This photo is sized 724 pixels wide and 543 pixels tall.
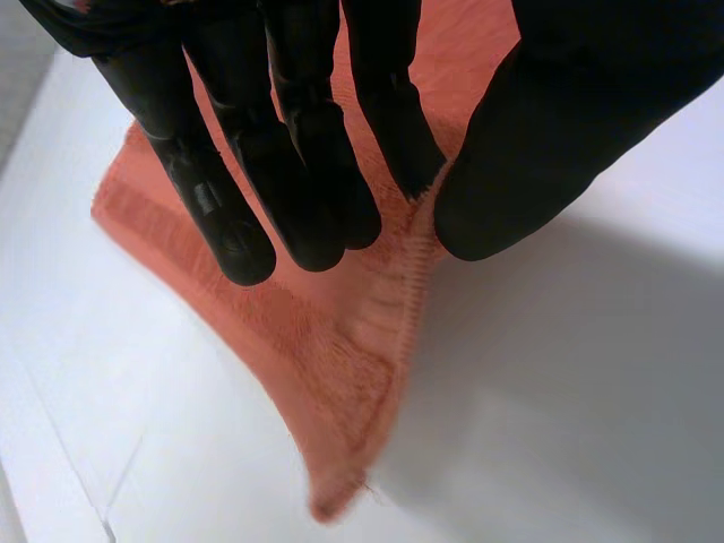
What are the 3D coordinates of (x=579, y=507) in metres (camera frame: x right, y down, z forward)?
(0.076, 0.082, 0.154)

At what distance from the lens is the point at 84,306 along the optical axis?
0.37 m

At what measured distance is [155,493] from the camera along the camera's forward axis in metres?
0.27

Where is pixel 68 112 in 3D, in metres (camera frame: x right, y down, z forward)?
(-0.338, -0.187, 0.505)

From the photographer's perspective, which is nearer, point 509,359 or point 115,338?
point 509,359

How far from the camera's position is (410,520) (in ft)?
0.61

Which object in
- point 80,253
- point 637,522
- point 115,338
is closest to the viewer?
point 637,522

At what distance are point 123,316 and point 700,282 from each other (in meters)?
0.34

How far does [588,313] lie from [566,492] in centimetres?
6.5

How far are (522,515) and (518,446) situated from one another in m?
0.02

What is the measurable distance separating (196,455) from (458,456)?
0.16m

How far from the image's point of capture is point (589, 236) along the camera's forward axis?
17.0 cm

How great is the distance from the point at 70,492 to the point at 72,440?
0.04m

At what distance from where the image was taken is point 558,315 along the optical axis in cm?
17.1

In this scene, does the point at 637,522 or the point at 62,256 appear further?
the point at 62,256

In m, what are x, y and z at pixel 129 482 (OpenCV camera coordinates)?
(-0.150, 0.133, 0.282)

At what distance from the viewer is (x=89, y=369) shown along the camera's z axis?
0.34m

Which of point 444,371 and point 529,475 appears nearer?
point 529,475

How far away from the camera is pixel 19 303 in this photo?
45.2 cm

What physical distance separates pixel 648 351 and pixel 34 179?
62.6 centimetres

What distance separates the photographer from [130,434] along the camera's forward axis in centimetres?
29.3

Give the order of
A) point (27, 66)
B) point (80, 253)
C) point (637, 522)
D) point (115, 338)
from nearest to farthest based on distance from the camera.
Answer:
point (637, 522) < point (115, 338) < point (80, 253) < point (27, 66)

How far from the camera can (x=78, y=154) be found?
1.483 ft
